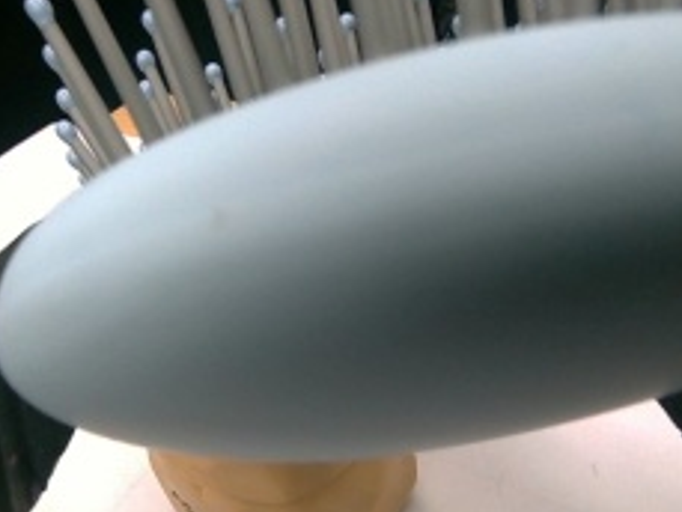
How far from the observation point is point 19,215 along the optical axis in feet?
1.394

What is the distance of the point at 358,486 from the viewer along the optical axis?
177 millimetres

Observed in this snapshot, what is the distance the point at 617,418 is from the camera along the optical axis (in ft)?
0.753

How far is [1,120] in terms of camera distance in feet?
3.774

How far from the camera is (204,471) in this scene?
0.163 meters

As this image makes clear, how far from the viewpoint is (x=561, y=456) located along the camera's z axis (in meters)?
0.222

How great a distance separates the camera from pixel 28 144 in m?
0.512

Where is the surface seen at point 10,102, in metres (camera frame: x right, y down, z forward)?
(-0.609, -0.282, 1.152)

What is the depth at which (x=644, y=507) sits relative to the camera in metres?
0.204

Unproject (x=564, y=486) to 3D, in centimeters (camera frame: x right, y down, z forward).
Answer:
(7.1, 7.4, 21.4)

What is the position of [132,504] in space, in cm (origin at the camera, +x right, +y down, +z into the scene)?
(-7.7, 9.1, 23.9)

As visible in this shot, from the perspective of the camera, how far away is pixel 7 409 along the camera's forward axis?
0.071 m
